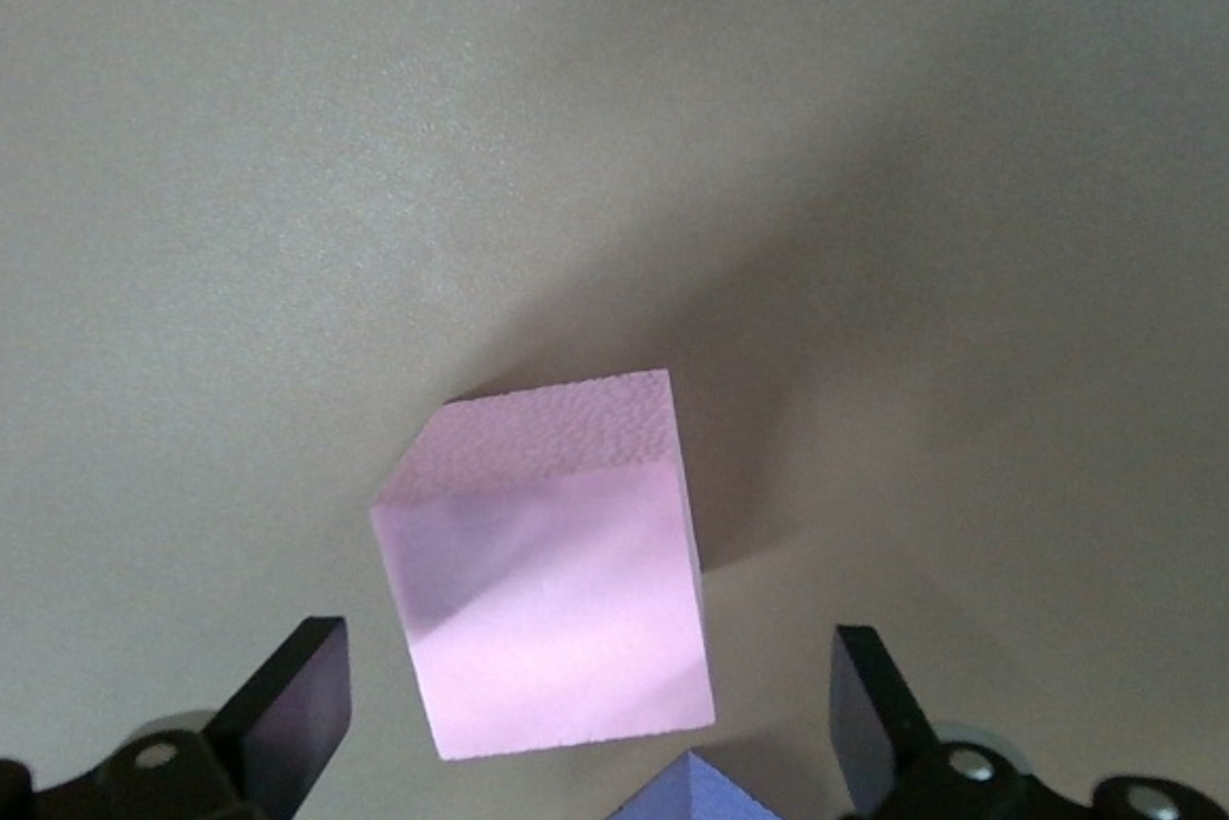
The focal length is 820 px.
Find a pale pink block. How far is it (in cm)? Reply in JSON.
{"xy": [549, 568], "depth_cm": 16.1}
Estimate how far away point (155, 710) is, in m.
0.24
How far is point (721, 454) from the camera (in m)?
0.22
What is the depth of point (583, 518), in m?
0.16
